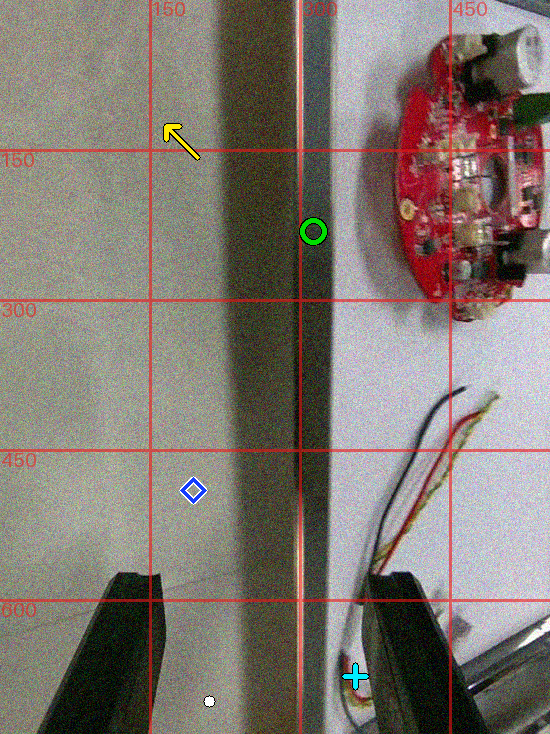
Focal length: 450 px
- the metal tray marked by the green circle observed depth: 14.2 cm
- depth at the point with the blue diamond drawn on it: 14.4 cm
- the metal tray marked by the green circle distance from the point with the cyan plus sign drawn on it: 19.3 cm
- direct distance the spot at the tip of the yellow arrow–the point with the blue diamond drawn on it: 10.5 cm
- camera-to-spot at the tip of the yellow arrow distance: 11.6 cm
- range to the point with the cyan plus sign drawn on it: 20.2 cm
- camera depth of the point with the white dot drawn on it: 16.8 cm
